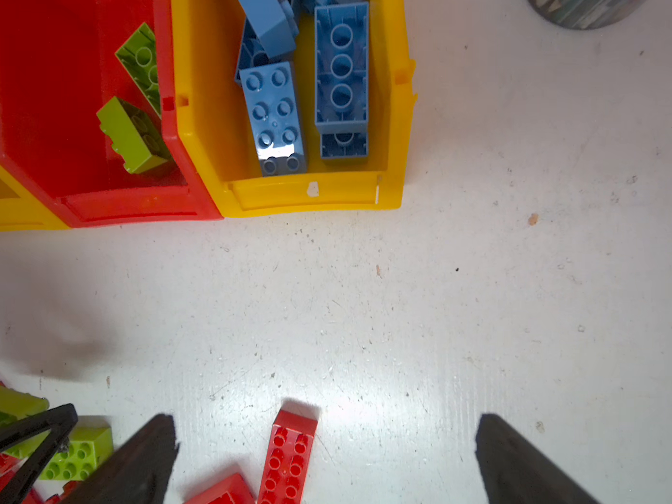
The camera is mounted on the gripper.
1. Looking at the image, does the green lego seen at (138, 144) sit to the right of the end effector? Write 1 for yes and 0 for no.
0
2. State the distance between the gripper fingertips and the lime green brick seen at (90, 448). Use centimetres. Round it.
I estimate 27 cm.
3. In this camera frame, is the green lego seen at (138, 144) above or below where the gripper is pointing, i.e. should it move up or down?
In the picture, up.
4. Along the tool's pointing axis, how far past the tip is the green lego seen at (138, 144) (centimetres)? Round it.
17 cm ahead.
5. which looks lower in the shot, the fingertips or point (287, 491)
In the shot, point (287, 491) appears lower than the fingertips.
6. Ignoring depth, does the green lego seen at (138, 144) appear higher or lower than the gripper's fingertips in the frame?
In the frame, the green lego seen at (138, 144) appears higher than the gripper's fingertips.
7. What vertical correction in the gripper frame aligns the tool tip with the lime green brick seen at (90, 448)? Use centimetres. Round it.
The gripper should go 17 cm down.
